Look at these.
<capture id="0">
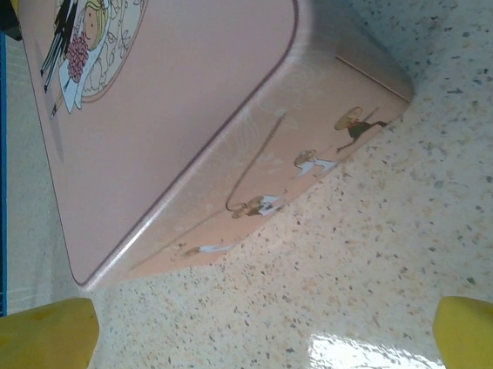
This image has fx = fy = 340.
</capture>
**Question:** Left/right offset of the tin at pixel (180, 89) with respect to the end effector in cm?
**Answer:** 2.9cm to the left

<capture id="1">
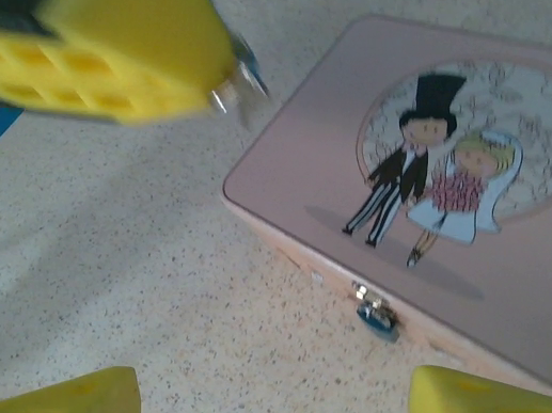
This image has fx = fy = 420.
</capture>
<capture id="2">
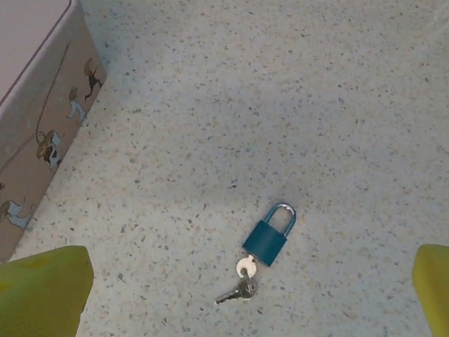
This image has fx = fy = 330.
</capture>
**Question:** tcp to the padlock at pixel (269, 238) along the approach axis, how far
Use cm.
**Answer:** ~11.2cm

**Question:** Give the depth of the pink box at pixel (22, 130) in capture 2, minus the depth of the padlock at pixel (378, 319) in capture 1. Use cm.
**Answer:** -5.1cm

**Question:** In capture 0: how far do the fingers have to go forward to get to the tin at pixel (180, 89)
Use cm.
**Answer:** ~5.4cm

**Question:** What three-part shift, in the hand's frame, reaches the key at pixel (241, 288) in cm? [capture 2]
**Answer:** 0.5cm to the left, then 12.1cm down, then 9.0cm forward

